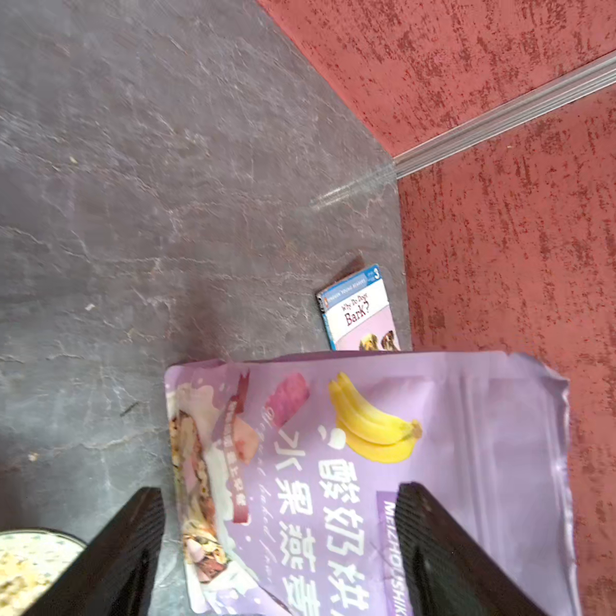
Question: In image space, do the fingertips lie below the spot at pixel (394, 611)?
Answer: No.

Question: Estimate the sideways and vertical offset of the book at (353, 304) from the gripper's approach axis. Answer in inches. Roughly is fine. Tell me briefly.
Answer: You'd move 4 in right and 5 in down.

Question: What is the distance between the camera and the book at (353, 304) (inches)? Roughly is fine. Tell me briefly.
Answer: The book at (353, 304) sits 19 in from the camera.

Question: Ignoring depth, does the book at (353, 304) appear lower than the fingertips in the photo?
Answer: No.

